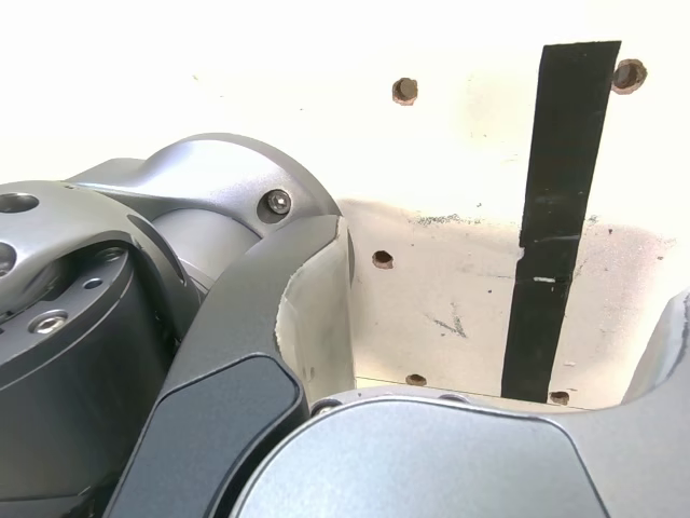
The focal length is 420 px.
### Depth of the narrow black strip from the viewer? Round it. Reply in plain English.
The camera is 6 in from the narrow black strip.

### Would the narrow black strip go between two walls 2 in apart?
Yes

